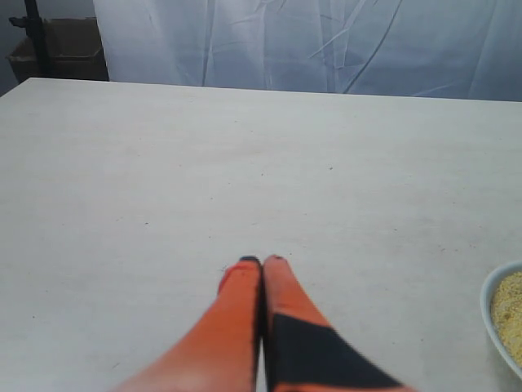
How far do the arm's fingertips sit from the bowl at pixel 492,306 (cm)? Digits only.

24.7

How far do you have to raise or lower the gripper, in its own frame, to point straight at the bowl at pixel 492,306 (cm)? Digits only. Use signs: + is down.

11.8

